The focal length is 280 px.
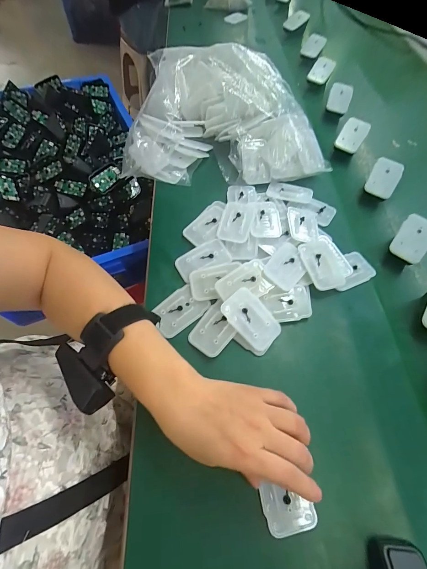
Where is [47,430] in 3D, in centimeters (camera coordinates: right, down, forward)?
(-16.6, 14.6, 27.8)

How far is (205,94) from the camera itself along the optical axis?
46.2 centimetres

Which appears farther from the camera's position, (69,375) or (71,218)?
(71,218)

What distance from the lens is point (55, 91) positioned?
2.190ft

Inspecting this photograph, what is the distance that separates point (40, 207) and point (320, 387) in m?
0.577

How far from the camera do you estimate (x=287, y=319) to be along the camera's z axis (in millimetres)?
327

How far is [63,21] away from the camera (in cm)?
140.6

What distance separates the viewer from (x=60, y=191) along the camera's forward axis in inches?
22.74

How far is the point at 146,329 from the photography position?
0.263 metres

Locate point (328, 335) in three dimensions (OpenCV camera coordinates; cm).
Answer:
(13.5, 6.0, 32.7)

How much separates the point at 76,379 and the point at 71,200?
1.458ft

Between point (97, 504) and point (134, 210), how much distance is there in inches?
20.05

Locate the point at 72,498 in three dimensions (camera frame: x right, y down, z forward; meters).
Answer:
(-0.135, 0.204, 0.265)

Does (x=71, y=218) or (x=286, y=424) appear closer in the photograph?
(x=286, y=424)

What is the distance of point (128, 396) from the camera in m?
0.398

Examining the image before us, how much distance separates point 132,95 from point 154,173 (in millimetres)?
1284

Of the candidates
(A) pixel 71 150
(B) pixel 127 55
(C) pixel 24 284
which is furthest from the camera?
(B) pixel 127 55

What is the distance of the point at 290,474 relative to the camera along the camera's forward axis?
21.5cm

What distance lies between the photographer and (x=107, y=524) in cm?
30.7

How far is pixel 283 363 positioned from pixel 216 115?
407mm

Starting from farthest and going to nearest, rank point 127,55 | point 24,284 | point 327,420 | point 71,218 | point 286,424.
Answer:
point 127,55
point 71,218
point 327,420
point 24,284
point 286,424

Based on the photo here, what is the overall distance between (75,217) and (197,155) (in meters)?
0.278

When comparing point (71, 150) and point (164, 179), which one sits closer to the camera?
point (164, 179)
